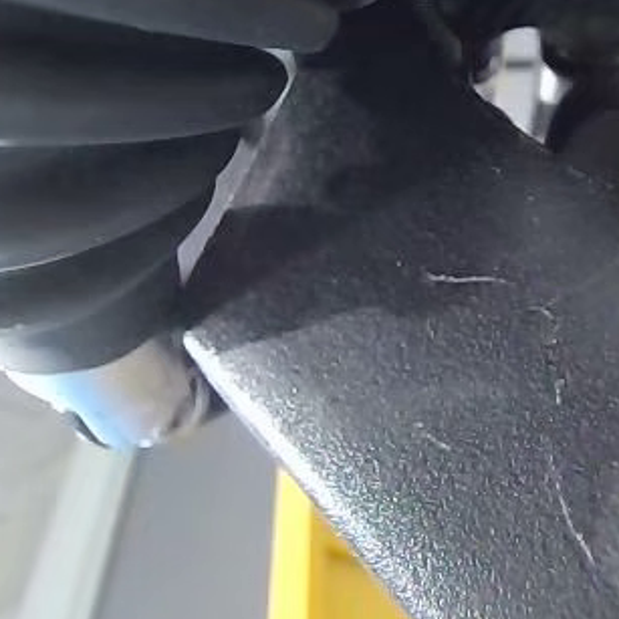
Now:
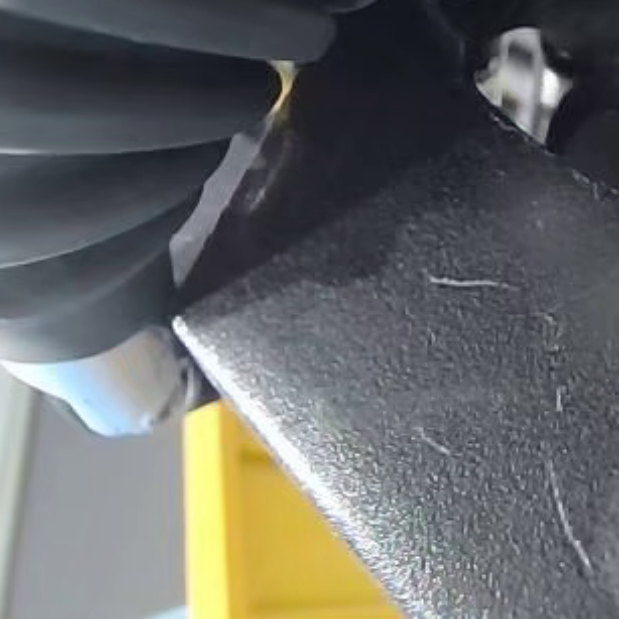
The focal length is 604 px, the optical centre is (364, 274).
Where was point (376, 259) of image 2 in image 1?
moved
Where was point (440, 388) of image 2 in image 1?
moved
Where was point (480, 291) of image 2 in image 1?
moved
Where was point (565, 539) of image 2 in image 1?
moved
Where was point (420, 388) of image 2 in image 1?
moved
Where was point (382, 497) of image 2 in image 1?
moved
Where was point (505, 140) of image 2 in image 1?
on the gripper
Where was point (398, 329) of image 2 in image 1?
moved
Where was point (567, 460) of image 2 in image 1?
moved
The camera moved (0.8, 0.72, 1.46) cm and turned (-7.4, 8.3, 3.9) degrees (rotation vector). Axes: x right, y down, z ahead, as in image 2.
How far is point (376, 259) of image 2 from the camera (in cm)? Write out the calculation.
Match in image 1: it moved, so can't triangulate
Depth ≈ 7.2 cm
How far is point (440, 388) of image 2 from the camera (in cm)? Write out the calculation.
Match in image 1: it moved, so can't triangulate
Depth ≈ 6.6 cm
